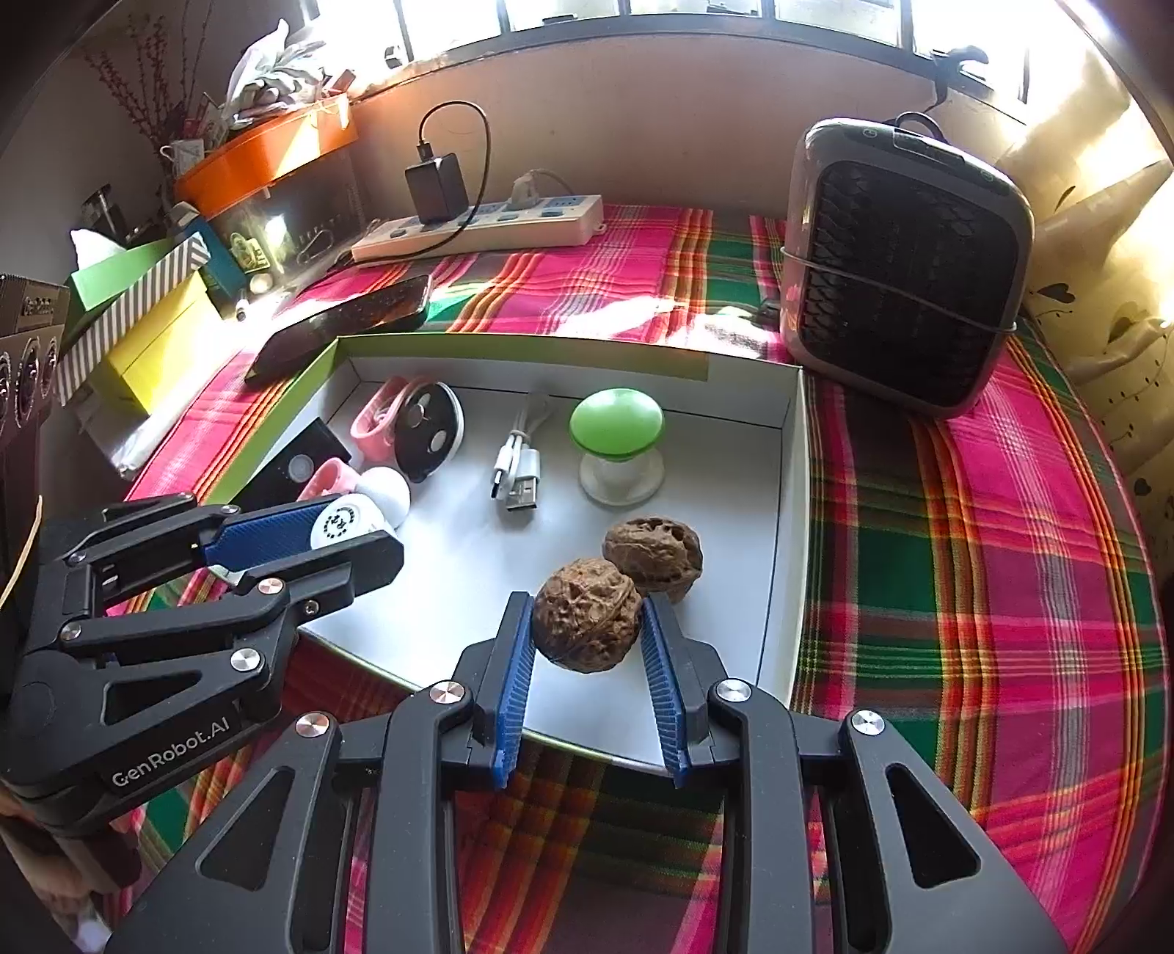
For the dark heater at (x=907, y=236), the stationary target, which direction must the green-topped knob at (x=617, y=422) be moved horizontally in the image? Answer: Right.
Given that the dark heater won't move, must the plaid cloth at (x=596, y=859) go left or right to reach it? Answer: Right.
Would you say the plaid cloth at (x=596, y=859) is closer to the viewer than the green-topped knob, or farther from the viewer? Answer: Closer.
Is the width of the green-topped knob larger than 80 mm? Return a boolean. Answer: False
To be placed on the dark heater, does the green-topped knob have to go down or up in the frame? Answer: Up.
In this photo, would you say the green-topped knob is down or up from the plaid cloth at (x=596, y=859)? Answer: Up.
